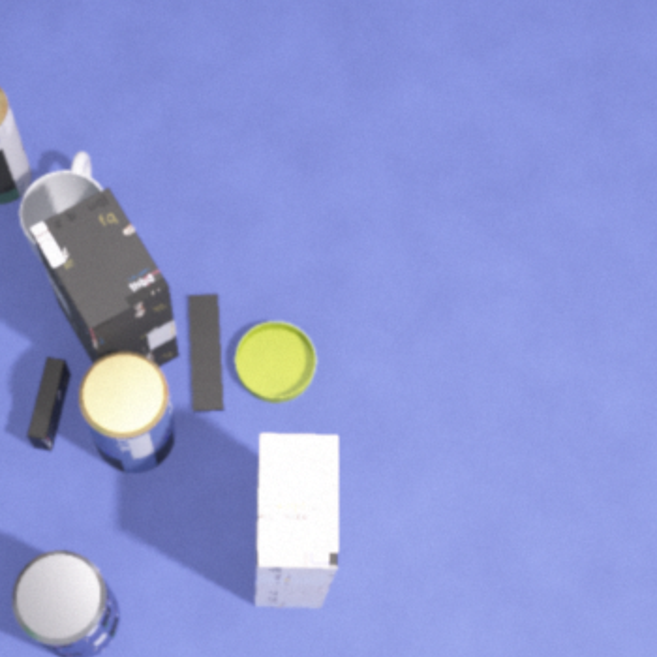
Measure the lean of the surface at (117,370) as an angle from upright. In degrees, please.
90 degrees
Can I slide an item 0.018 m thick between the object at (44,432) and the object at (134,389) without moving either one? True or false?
true
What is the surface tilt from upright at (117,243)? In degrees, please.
90 degrees
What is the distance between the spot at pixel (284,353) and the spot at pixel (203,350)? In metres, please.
0.067 m
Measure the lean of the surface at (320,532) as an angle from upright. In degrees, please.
90 degrees
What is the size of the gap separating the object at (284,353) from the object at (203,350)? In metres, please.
0.012 m
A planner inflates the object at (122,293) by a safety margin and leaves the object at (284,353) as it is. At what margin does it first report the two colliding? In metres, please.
0.047 m
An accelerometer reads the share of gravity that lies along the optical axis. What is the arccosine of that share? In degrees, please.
19 degrees
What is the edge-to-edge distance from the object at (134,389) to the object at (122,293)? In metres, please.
0.007 m
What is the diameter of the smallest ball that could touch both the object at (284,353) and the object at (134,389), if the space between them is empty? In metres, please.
0.063 m
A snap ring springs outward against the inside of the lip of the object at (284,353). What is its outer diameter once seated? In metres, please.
0.063 m
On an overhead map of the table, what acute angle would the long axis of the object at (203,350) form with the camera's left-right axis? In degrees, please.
86 degrees
